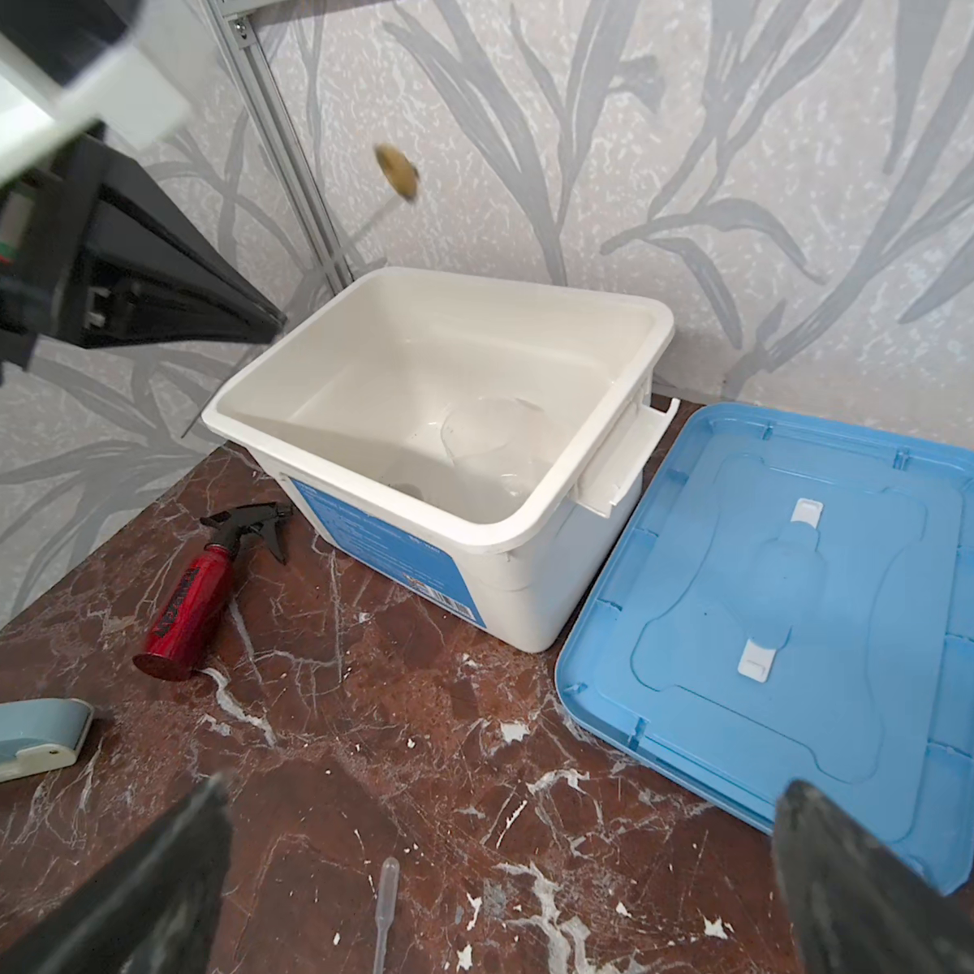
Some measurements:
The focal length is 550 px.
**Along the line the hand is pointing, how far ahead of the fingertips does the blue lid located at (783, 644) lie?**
23.9 cm

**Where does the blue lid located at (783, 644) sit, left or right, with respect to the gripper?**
Right

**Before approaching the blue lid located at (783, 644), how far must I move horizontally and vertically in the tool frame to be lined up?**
Right 20.9 cm, down 17.9 cm

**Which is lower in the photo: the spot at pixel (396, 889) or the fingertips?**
The spot at pixel (396, 889)

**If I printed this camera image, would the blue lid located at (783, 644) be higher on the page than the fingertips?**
Yes

